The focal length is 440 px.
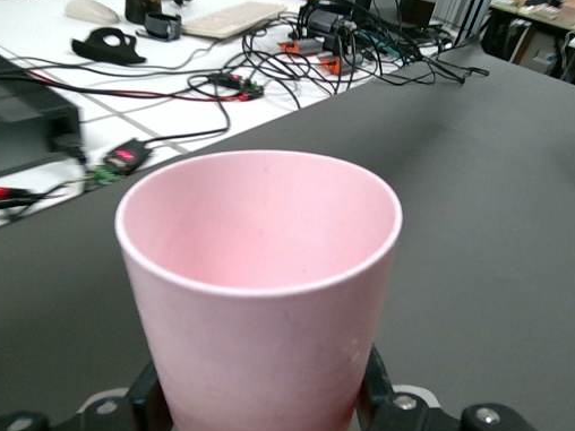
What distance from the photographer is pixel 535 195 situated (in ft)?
2.048

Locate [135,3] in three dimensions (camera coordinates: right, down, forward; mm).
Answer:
(-324, -451, 934)

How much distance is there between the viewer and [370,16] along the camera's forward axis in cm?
104.7

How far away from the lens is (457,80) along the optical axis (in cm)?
102.9

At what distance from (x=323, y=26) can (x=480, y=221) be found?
68.6cm

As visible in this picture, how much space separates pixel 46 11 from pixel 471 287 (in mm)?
969

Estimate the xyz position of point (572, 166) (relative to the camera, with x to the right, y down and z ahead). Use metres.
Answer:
(0.490, -0.084, 0.738)

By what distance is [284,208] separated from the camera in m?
0.148

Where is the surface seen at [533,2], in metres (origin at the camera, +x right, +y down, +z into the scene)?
(1.464, -1.265, 2.551)

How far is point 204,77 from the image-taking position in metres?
0.766

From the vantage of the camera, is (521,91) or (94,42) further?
(521,91)

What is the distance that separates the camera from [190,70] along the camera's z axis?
0.787 m

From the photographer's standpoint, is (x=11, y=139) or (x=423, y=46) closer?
(x=11, y=139)

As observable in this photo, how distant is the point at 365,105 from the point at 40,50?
562 mm

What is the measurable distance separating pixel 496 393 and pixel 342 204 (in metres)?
0.285

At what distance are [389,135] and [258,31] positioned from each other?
0.534 metres

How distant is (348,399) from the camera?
121 millimetres

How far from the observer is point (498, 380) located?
0.347 metres

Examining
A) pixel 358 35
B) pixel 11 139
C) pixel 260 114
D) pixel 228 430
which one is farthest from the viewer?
pixel 358 35

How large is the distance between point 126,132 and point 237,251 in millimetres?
472

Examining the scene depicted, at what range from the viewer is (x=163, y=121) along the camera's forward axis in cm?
61.2

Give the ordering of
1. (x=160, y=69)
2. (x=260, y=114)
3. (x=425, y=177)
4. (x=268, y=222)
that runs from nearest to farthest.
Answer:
1. (x=268, y=222)
2. (x=425, y=177)
3. (x=260, y=114)
4. (x=160, y=69)

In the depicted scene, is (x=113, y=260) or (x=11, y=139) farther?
(x=11, y=139)
